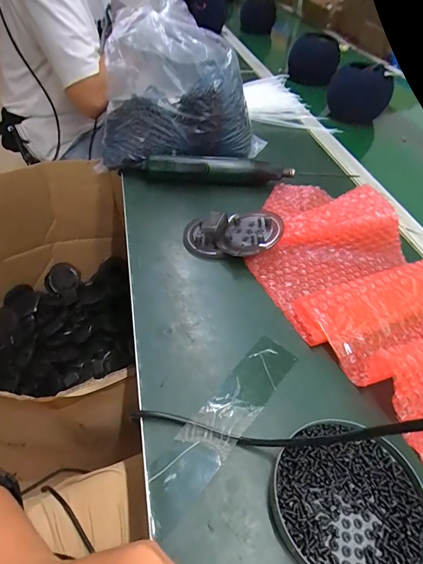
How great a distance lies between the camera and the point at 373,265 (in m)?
0.447

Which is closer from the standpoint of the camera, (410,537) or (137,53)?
(410,537)

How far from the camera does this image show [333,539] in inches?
9.04

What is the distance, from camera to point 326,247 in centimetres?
45.3

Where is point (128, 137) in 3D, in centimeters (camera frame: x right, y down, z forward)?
(-13.4, -23.2, 55.5)

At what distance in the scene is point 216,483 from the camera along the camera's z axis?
0.260 meters

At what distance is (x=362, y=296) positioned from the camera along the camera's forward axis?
37.9 centimetres

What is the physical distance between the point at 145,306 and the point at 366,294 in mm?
251

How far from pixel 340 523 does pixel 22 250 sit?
2.988 feet

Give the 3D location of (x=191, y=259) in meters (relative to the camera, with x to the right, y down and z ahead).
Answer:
(-0.026, -0.028, 0.450)

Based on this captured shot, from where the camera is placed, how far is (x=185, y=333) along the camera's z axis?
14.23 inches

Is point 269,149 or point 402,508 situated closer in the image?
point 402,508

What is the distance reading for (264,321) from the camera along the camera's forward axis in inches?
14.91

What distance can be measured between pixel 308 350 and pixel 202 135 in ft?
1.235

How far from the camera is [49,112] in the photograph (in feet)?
2.854

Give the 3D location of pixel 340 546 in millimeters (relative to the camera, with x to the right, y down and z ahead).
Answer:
(92, 188, 228)

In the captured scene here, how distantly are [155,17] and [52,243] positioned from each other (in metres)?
0.591

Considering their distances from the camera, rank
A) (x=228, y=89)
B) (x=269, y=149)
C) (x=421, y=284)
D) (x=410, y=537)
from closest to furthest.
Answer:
(x=410, y=537)
(x=421, y=284)
(x=228, y=89)
(x=269, y=149)

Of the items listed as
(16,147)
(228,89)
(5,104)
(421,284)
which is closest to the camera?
(421,284)

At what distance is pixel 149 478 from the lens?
0.260m

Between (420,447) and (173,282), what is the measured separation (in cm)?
30.2

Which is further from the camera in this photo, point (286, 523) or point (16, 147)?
point (16, 147)

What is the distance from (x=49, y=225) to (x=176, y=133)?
507 mm
